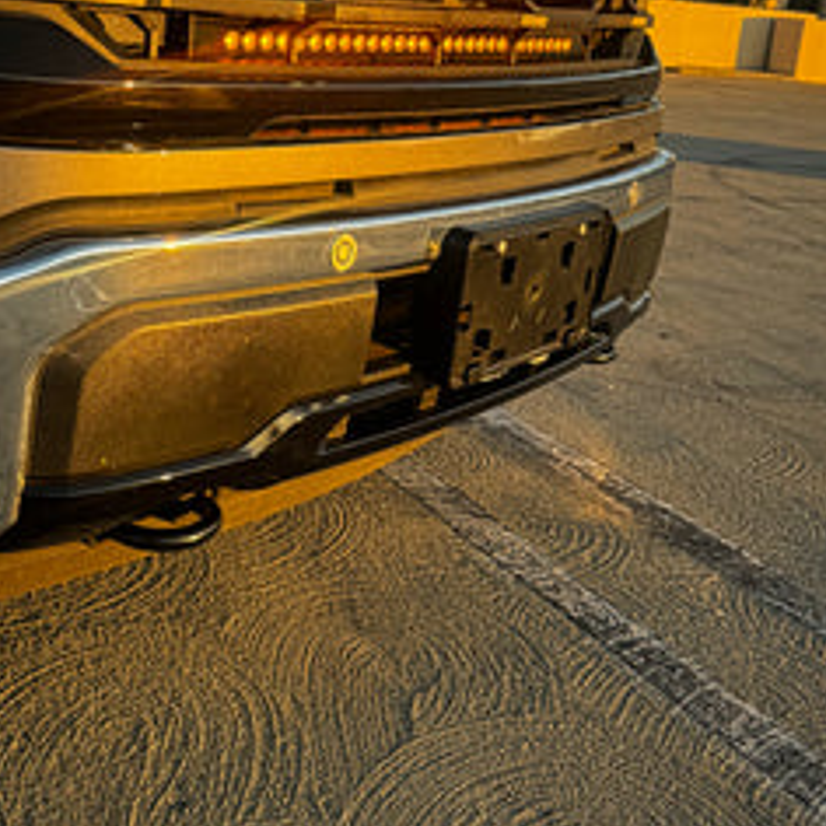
[request] The length of the license plate bracket is what? Use feet. Use a full sentence.
[reply] The estimate for the length of the license plate bracket is 1.1 ft.
[request] The amber led light bar @ (x=379, y=47) — depth? Use feet. Use a full sentence.
[reply] In camera coordinates, the amber led light bar @ (x=379, y=47) has a depth of 6.4 ft.
